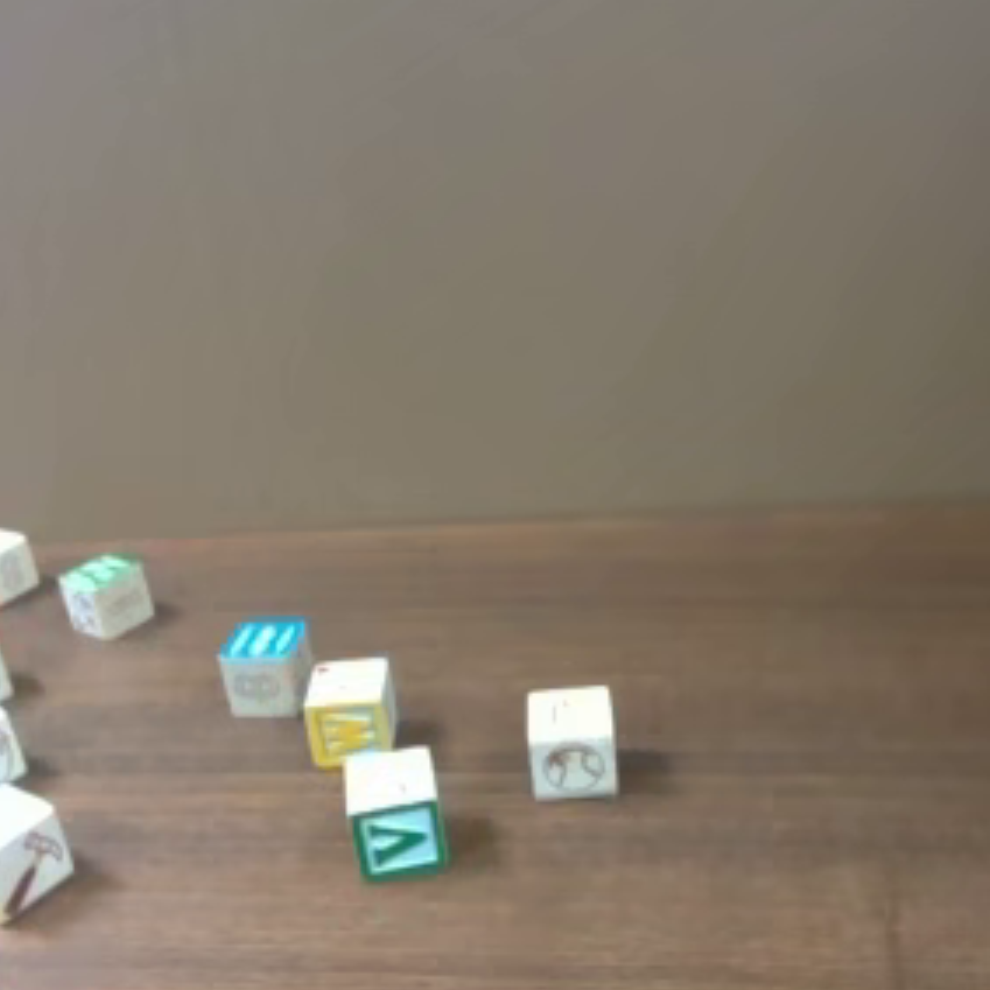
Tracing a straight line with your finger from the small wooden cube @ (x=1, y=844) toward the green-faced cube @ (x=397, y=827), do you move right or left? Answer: Right
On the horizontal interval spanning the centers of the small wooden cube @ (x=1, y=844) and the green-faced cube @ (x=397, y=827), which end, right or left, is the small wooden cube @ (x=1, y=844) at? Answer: Left
